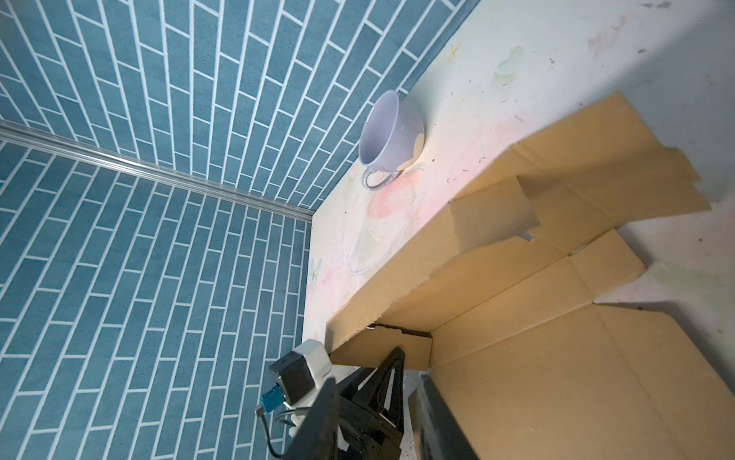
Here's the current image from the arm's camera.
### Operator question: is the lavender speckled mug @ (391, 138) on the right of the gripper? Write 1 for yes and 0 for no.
1

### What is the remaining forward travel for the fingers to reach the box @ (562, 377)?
I'd say 7.9 cm.

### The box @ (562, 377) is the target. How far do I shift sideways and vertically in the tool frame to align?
Go 15.6 cm to the right and 10.1 cm down.

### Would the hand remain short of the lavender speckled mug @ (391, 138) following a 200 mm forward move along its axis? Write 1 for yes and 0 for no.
1

